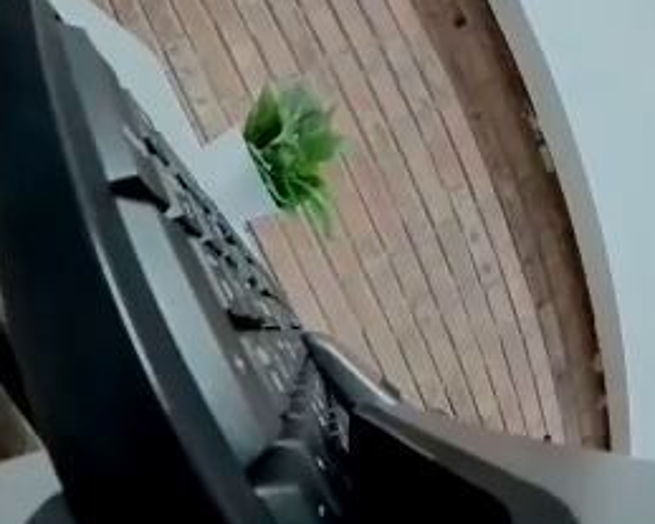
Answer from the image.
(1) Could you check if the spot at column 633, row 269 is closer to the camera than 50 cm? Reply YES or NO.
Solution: NO
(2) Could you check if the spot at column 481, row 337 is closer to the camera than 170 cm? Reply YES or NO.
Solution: YES
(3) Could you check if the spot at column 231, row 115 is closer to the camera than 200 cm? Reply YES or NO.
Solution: YES
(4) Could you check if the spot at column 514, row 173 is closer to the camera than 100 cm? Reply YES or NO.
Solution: YES
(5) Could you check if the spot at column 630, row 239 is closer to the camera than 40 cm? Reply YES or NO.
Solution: NO
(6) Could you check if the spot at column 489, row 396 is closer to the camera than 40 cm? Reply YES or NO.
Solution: NO
